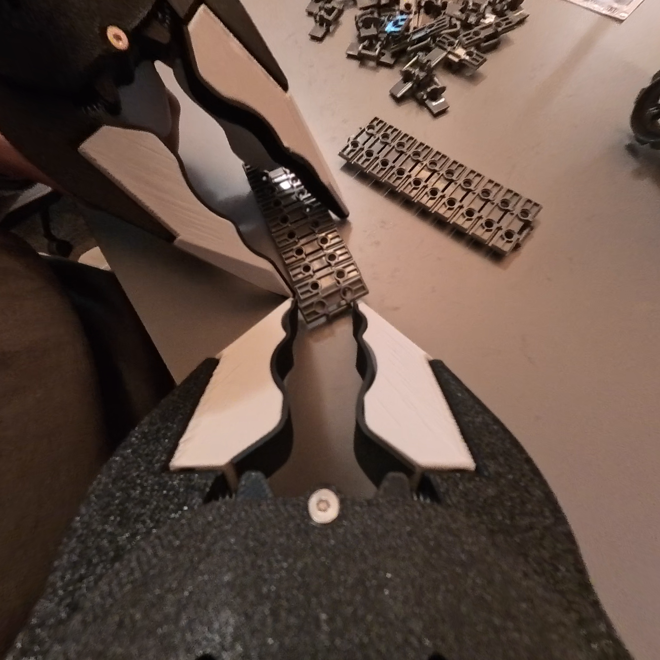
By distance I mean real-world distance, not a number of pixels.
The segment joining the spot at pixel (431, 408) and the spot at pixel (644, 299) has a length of 0.157 metres.
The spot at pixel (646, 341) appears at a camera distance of 0.140 metres.
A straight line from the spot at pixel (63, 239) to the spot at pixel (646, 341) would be 1.540 metres long.
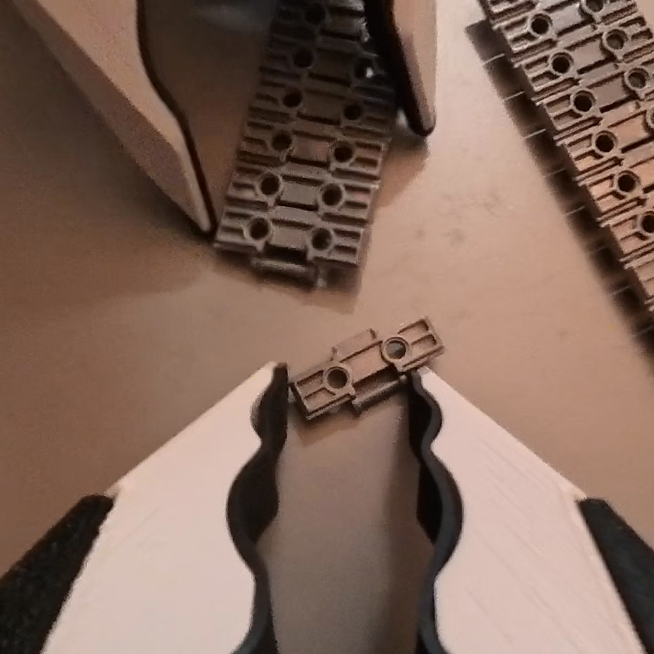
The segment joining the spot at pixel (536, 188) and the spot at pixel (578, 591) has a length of 0.122 metres.
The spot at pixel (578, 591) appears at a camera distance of 0.072 metres.
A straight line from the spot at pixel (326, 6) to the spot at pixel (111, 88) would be 0.069 metres long.
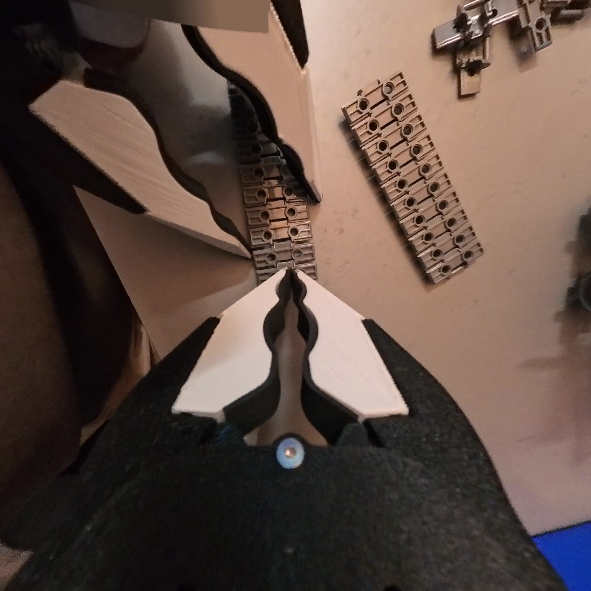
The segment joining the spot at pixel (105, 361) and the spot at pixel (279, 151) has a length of 0.225 metres.
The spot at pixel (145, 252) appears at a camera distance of 0.156 metres.
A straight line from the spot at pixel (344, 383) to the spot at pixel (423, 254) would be 0.120 metres long.
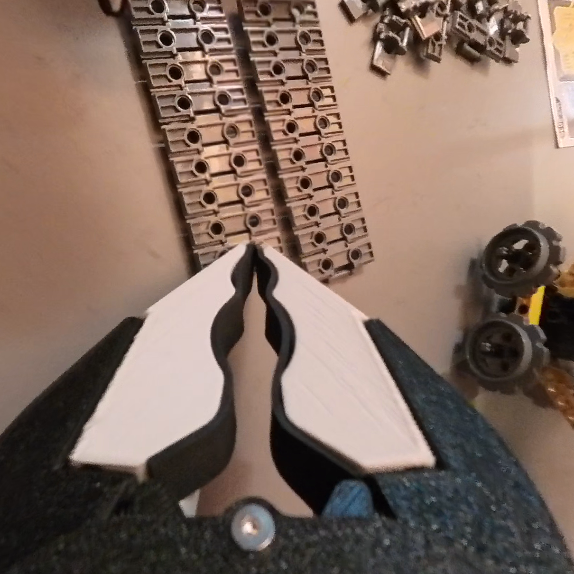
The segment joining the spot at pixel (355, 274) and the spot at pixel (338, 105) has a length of 0.080 metres.
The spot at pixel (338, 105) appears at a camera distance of 0.182 metres.
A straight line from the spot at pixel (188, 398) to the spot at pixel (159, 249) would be 0.086 metres long.
